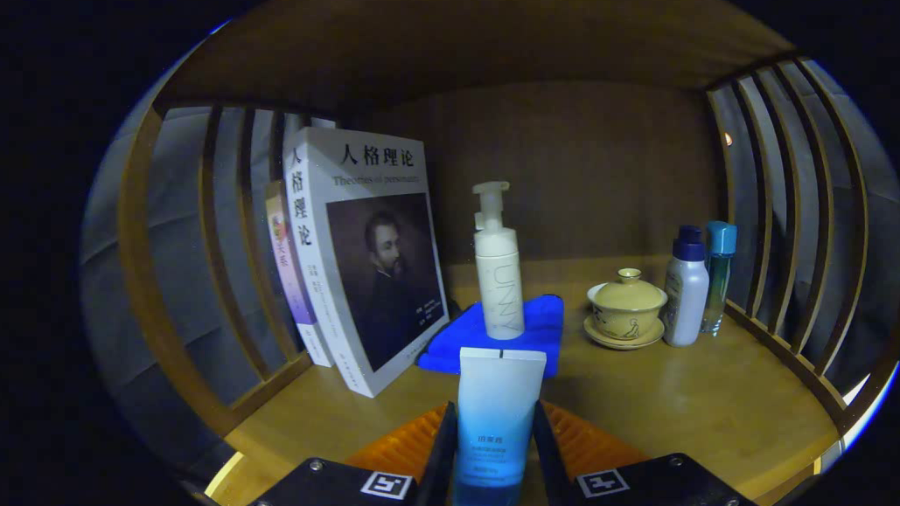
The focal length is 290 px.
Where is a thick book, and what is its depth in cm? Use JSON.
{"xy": [367, 256], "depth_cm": 22.7}
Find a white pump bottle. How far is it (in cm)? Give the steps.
Location: (498, 264)
Edges: (475, 262), (518, 258)
Apparent size = sqrt((518 - 475)^2 + (262 - 258)^2) = 43 px
True size: about 4.1 cm
Distance = focal length * true size / apparent size = 290 * 4.1 / 43 = 27.7 cm
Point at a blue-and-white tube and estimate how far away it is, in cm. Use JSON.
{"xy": [493, 436], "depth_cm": 11.6}
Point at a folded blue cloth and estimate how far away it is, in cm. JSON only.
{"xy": [537, 326], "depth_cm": 30.0}
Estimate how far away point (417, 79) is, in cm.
25.4
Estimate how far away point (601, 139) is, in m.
0.292
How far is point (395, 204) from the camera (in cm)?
25.5
